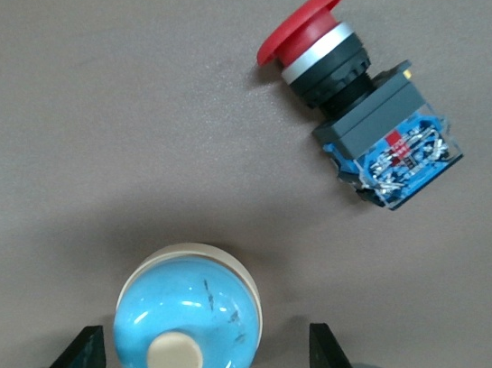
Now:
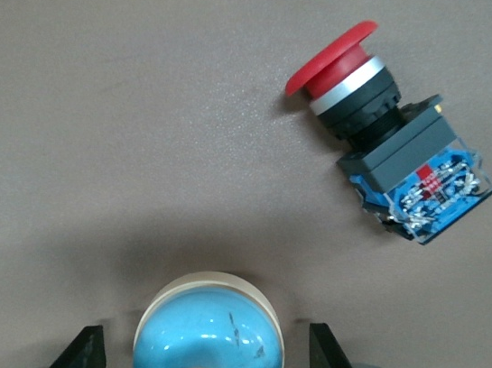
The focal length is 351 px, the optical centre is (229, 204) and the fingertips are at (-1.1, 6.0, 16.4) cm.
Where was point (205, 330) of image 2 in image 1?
[181, 296]
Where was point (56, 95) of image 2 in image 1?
[31, 70]
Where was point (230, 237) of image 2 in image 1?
[208, 209]
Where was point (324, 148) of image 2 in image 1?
[300, 118]
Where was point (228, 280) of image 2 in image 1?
[206, 251]
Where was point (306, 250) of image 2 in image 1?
[284, 220]
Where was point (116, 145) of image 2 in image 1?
[93, 120]
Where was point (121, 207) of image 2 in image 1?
[100, 182]
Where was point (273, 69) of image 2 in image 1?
[247, 40]
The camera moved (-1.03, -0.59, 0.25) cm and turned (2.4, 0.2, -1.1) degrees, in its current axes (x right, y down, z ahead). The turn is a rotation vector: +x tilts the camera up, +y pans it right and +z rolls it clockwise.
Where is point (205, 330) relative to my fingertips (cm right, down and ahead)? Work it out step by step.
Same point in image 1: (181, 296)
Lens distortion: small
Without the rotation = (181, 296) rotated by (-2.4, -0.2, 1.1) degrees = (177, 311)
Shift in x = 177 − 205 = -28 px
Pixels from centre = 177 − 229 = -52 px
Depth = (focal length × move right − pixels from centre × move ahead) / shift = (351 × (-1.03) − (-52) × 0.25) / (-28) = (-361.53 − (-13)) / (-28) = -348.53 / (-28) = 12.4 cm
Right of the camera = (x − centre x) × depth / focal length = (205 − 229) × 12.4 / 351 = -0.8 cm
Down from the camera = (y − centre y) × depth / focal length = (330 − 204) × 12.4 / 351 = 4.5 cm
From the fingertips = (right, down, depth) − fingertips = (-0.8, 4.5, 12.4) − (-1.1, 6.0, 16.4) = (0.3, -1.5, -4.0) cm
Between the fingers? no
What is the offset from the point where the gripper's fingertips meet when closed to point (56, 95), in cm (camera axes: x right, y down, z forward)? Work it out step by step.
Same point in image 1: (31, 70)
Lens distortion: small
Without the rotation = (31, 70) rotated by (-2.4, -0.2, 1.1) degrees = (35, 83)
Shift in x = 35 − 56 = -21 px
Pixels from centre = 35 − 229 = -194 px
Depth = (focal length × move right − pixels from centre × move ahead) / shift = (351 × (-1.03) − (-194) × 0.25) / (-21) = (-361.53 − (-48.5)) / (-21) = -313.03 / (-21) = 14.9 cm
Right of the camera = (x − centre x) × depth / focal length = (56 − 229) × 14.9 / 351 = -7.3 cm
Down from the camera = (y − centre y) × depth / focal length = (95 − 204) × 14.9 / 351 = -4.6 cm
From the fingertips = (right, down, depth) − fingertips = (-7.3, -4.6, 14.9) − (-1.1, 6.0, 16.4) = (-6.2, -10.6, -1.5) cm
Between the fingers? no
